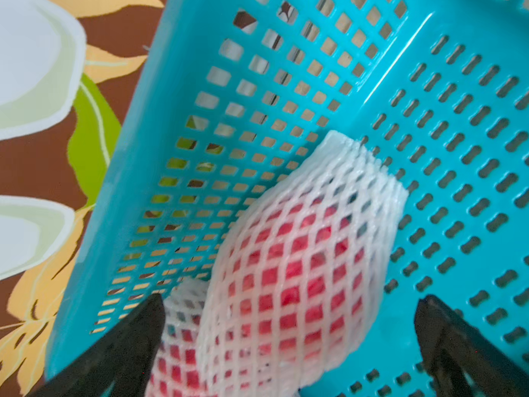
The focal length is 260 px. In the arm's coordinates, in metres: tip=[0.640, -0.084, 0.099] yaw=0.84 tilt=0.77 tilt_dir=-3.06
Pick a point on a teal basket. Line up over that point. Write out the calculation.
Teal basket: at (476, 53)
Going straight down, the gripper lands at: (319, 289)
Offset right in the image ≈ 0.058 m
Offset up in the image ≈ 0.100 m
Image right, in the arm's axes = (cos(yaw), sin(yaw)) = (cos(0.84), sin(0.84)) = (0.667, 0.745)
Image up, in the arm's axes = (-sin(yaw), cos(yaw)) = (-0.745, 0.667)
Move = offset right × image right + offset up × image up = 0.058 × (0.667, 0.745) + 0.100 × (-0.745, 0.667) = (-0.036, 0.110) m
Goal = tip + move = (0.640, -0.084) + (-0.036, 0.110) = (0.604, 0.026) m
Length of the move = √((-0.036)² + 0.110²) = 0.116 m
Lined up before moving (within 0.02 m)? 0.116 ≥ 0.02, so no
